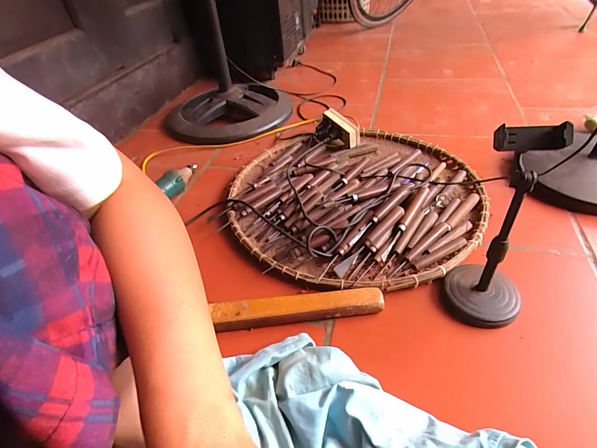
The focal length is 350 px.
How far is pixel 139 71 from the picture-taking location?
43.89 inches

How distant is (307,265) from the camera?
62.8 cm

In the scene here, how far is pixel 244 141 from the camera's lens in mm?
989

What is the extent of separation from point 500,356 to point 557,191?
394 mm

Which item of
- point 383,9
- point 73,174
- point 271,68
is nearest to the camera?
point 73,174

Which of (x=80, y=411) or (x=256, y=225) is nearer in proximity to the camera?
(x=80, y=411)

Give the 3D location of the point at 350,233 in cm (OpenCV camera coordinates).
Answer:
(9.3, 1.8, 62.6)

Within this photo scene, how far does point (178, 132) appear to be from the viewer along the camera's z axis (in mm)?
1022

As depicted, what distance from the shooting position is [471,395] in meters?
0.445

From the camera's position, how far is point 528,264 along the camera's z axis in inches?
23.13

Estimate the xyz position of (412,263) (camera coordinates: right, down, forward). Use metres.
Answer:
(0.193, 0.067, 0.591)

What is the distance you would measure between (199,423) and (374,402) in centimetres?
29.0

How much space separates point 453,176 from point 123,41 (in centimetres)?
105.4

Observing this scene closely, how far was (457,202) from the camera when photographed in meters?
0.707

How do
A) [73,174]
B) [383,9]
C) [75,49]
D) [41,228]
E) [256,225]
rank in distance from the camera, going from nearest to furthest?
[41,228] < [73,174] < [256,225] < [75,49] < [383,9]

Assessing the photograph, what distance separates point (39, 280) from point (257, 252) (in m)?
0.468

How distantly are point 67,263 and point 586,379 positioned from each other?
23.01 inches

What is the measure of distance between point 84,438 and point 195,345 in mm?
73

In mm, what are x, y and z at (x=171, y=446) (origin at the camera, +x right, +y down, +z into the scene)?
(-64, 112, 176)

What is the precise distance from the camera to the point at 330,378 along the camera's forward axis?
436 mm

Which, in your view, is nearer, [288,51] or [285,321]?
[285,321]

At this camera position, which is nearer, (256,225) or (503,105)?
(256,225)

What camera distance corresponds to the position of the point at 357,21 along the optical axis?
1.819m
